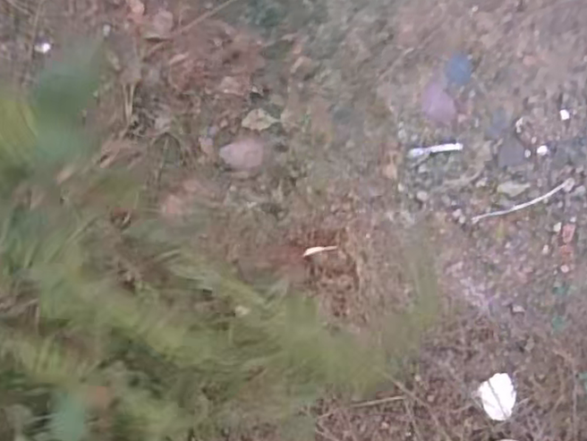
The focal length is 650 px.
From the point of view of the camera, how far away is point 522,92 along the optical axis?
819mm

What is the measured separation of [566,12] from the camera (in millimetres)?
818

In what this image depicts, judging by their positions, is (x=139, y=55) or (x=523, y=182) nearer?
(x=523, y=182)

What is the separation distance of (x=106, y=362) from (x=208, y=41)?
1.623ft

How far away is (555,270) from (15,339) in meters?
0.622

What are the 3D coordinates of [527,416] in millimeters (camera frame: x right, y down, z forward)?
(297, 249, 797)

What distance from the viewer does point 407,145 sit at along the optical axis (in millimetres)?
833

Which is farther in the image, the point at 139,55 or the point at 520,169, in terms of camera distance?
the point at 139,55

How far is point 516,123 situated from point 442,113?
92mm

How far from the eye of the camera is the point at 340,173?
2.783 ft

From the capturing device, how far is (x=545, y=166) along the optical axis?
0.807 m

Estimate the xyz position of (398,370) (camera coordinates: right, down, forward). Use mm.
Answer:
(138, 197, 831)

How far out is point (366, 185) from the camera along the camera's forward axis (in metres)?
0.840

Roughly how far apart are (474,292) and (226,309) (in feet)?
1.395

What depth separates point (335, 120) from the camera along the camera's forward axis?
0.855m

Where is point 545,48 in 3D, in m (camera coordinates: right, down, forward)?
(0.314, -0.212, 0.822)

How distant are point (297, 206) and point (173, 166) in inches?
6.85

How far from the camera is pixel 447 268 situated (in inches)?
32.57

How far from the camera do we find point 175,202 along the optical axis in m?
0.872

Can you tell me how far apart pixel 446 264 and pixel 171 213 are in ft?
1.202
